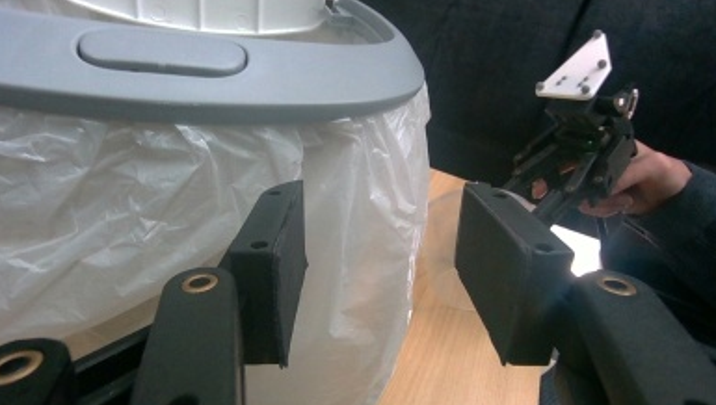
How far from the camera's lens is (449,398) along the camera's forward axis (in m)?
0.312

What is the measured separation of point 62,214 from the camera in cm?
9.8

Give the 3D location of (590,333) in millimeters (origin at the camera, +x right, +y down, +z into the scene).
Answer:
(36, 20, 63)

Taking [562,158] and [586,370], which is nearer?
[586,370]

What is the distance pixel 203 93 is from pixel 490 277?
0.079 metres

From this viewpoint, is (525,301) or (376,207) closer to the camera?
(525,301)

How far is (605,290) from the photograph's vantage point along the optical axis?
0.223 ft

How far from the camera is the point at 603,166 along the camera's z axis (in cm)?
34.5

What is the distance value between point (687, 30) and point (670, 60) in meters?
0.072

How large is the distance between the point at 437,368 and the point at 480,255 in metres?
0.272

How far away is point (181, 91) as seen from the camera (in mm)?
95

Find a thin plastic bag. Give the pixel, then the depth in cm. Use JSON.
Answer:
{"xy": [136, 210], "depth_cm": 10.2}

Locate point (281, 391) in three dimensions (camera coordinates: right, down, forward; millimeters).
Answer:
(-28, 69, 146)

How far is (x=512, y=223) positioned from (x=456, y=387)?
0.920 feet

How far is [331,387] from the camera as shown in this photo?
0.152 meters

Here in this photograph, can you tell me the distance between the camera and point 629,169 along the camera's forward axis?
37.2cm

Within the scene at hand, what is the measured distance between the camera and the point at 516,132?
130.4cm

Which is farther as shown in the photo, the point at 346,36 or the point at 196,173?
the point at 346,36
